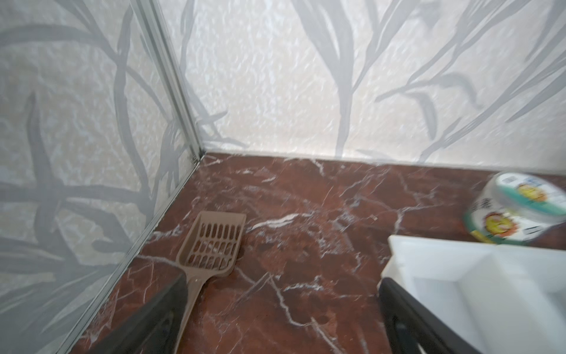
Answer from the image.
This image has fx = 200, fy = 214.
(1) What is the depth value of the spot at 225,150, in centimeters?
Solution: 55.2
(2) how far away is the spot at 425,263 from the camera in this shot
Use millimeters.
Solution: 256
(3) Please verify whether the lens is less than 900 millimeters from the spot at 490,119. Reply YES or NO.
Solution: YES.
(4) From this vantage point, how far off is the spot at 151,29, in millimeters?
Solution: 388
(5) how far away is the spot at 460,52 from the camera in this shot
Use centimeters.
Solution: 36.2
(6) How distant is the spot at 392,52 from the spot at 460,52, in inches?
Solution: 4.6
